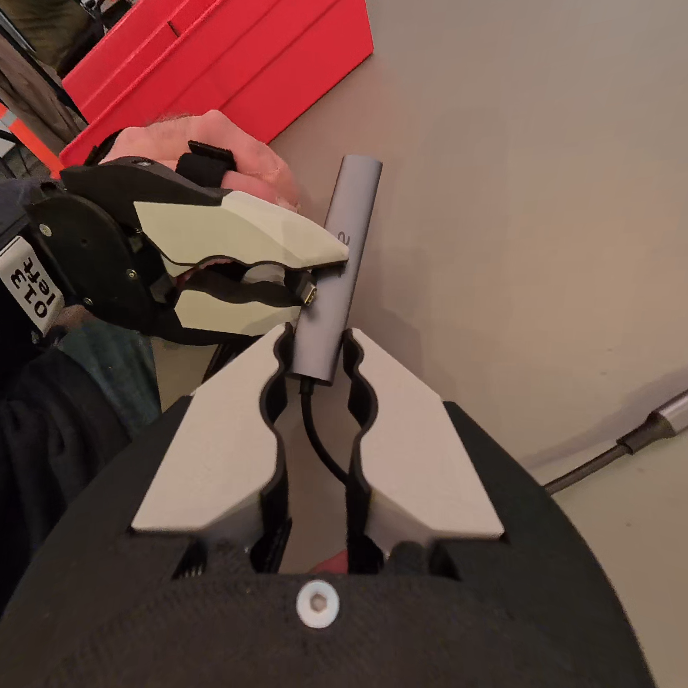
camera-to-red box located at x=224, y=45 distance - 273 millimetres
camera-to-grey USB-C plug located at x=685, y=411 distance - 136 millimetres
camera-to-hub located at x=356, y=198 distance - 164 millimetres
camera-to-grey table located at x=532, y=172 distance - 217 millimetres
